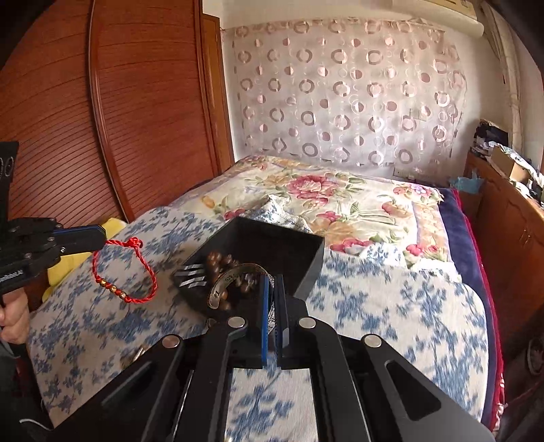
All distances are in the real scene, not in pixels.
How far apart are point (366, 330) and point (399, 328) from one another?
4.1cm

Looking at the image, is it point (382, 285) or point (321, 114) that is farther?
point (321, 114)

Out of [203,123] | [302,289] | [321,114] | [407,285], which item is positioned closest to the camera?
[302,289]

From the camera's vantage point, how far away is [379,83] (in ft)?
4.24

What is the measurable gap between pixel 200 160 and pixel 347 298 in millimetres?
1245

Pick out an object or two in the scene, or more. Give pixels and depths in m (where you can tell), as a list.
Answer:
- cord bracelet (125, 272)
- bed (424, 322): 0.177 m
- beaded bracelet (221, 260)
- box (306, 268)

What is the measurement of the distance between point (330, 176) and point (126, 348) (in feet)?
4.04

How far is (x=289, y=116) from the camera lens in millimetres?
1838

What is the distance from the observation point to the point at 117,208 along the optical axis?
801 millimetres

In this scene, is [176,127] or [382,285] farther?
[176,127]

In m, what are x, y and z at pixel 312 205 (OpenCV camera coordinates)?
(0.193, -0.111, 0.955)

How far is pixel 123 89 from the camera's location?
608mm

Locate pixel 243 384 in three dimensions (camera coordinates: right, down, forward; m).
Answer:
(-0.026, 0.147, 0.157)

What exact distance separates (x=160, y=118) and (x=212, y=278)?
104.6 centimetres

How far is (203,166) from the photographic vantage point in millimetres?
1259

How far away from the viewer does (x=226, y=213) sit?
93.5 centimetres

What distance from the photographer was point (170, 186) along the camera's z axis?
41.55 inches

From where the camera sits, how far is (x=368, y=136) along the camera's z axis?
1.63 m
